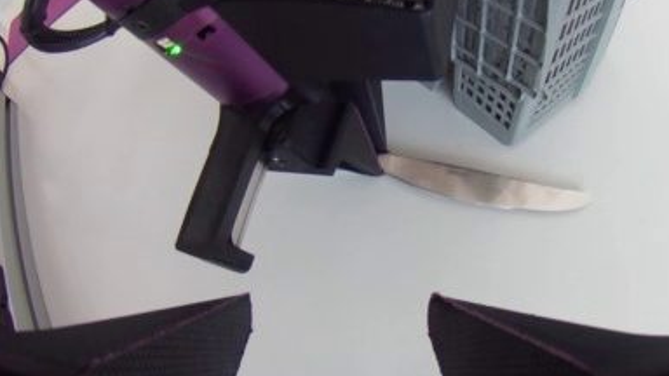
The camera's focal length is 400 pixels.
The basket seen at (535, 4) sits 13 cm from the camera.
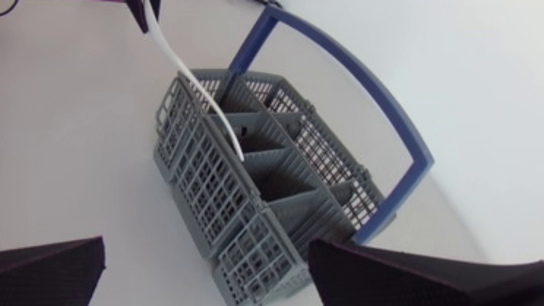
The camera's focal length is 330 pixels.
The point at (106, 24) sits 54 cm from the camera.
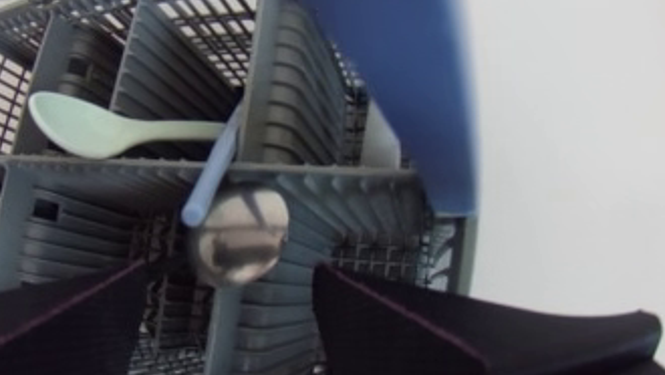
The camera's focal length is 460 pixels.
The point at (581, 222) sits 20 cm from the camera.
